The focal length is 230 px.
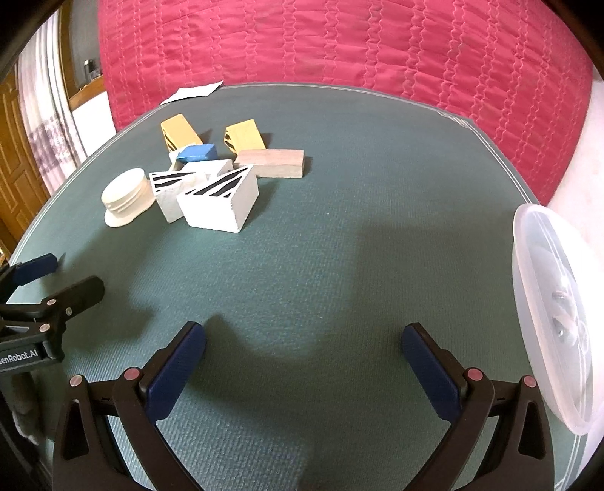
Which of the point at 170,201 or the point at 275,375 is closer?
the point at 275,375

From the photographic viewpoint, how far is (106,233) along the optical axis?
15.6 centimetres

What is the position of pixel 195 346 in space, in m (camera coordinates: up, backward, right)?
(-0.042, -0.094, -0.049)

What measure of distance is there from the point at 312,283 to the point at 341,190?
0.295 ft

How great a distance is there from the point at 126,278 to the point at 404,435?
0.194 meters

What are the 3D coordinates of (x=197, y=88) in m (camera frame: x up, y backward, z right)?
(0.429, -0.440, -0.270)

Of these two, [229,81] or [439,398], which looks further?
[229,81]

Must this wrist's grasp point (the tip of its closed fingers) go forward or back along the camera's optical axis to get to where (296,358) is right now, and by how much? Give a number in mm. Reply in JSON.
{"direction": "back", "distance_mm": 23}

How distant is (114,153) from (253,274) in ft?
1.186

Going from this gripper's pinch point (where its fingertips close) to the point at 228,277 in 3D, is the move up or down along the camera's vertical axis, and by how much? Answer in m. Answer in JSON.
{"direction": "up", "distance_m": 0.024}

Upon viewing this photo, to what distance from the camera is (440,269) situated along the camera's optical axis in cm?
13.8

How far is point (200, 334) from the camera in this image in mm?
101

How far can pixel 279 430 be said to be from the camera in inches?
3.32

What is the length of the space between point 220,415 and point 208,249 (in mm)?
102

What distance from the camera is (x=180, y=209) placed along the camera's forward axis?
15.8cm

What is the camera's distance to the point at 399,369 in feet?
0.332

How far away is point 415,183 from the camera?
19.6 centimetres

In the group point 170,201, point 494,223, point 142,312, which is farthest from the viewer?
point 494,223

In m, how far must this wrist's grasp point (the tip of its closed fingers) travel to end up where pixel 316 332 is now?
0.016

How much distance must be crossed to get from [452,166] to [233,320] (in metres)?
0.282

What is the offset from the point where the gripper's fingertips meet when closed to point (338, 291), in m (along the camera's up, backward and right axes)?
(0.017, 0.000, 0.019)

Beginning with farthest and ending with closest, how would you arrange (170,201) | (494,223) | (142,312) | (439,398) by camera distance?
(494,223) > (170,201) > (142,312) > (439,398)

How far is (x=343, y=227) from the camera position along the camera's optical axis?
0.159 m

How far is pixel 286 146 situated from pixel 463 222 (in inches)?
7.51

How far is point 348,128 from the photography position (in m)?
0.265

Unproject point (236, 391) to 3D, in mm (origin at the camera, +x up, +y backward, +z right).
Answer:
(-65, -95, -32)

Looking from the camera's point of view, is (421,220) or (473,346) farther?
(421,220)
